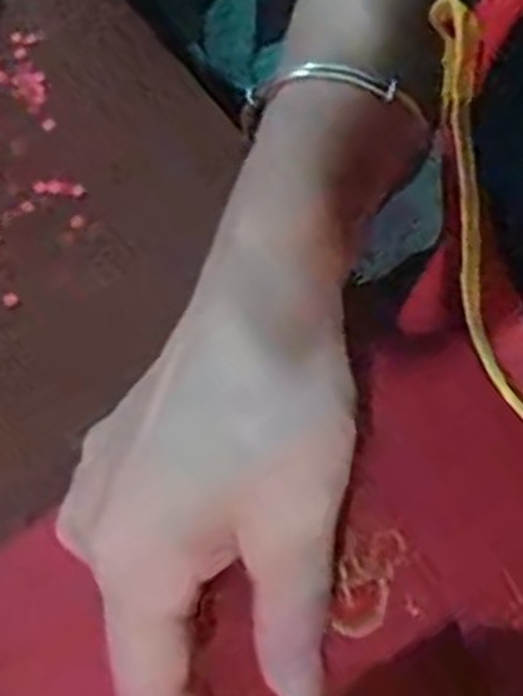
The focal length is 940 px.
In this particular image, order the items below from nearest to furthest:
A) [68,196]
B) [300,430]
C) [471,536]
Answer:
[300,430]
[471,536]
[68,196]

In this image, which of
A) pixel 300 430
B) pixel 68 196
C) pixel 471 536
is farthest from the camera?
pixel 68 196

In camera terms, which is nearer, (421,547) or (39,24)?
(421,547)

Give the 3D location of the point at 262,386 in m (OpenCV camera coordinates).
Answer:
(0.000, 0.009, 0.226)

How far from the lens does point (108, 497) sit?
227mm

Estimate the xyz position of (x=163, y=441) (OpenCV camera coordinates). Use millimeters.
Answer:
(-23, 21, 226)

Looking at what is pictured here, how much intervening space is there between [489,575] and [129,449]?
0.12 metres

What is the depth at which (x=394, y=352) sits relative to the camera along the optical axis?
0.923ft

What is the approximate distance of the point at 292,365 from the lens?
0.23 m

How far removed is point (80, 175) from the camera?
0.37 m

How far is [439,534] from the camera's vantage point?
0.912 ft

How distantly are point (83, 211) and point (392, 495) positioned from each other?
0.553 ft

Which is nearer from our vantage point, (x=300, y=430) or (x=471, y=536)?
(x=300, y=430)

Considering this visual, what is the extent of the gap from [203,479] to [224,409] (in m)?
0.02

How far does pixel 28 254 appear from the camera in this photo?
1.190 ft

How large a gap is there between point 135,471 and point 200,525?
0.02 meters

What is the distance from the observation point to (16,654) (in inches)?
11.19

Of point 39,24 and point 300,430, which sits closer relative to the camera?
point 300,430

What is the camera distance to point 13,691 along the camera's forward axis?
280 mm

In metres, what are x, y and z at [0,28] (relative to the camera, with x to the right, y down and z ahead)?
(-0.112, -0.137, 0.399)

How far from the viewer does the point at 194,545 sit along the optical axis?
0.22 metres

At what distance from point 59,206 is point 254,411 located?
6.93 inches
